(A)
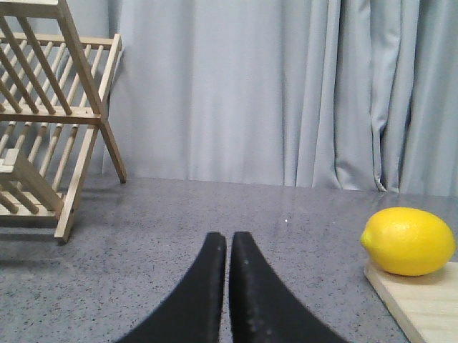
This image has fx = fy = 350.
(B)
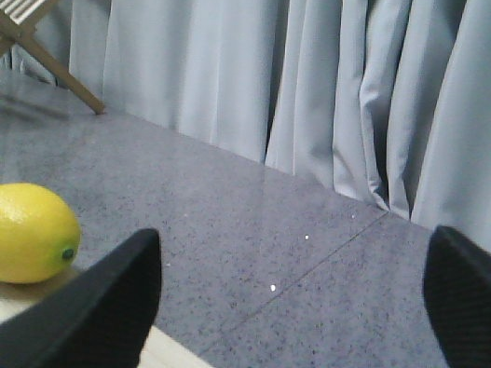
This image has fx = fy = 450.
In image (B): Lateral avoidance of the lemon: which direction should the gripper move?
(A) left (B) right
(B) right
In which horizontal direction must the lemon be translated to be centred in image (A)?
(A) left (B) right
(A) left
